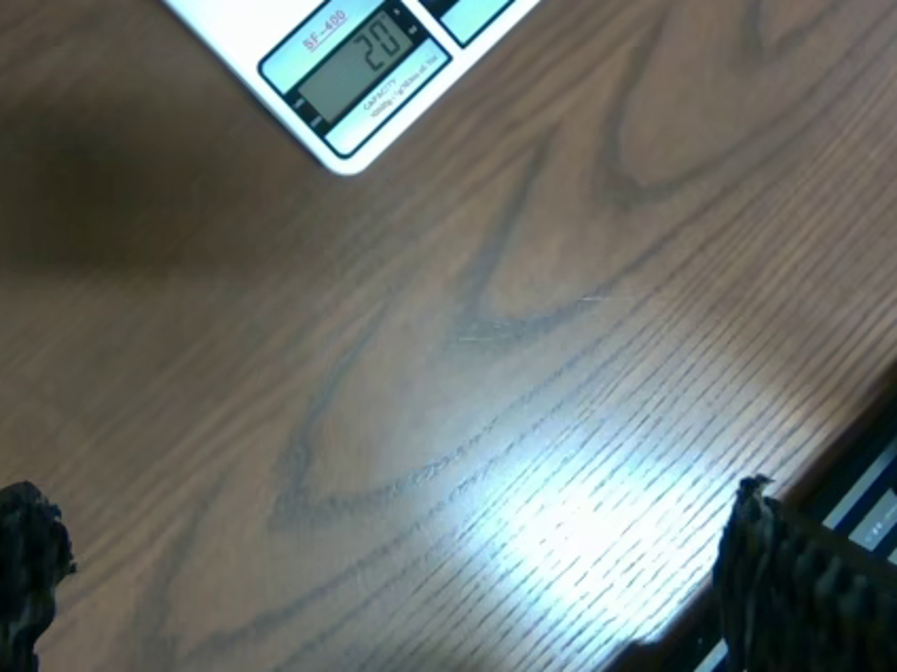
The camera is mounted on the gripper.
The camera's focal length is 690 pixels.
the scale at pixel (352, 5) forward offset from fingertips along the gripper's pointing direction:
25 centimetres
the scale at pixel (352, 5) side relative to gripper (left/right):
left
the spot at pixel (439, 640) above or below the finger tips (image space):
below
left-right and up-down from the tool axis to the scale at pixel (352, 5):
left 2 centimetres, up 5 centimetres
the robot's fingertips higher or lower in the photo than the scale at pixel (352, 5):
lower
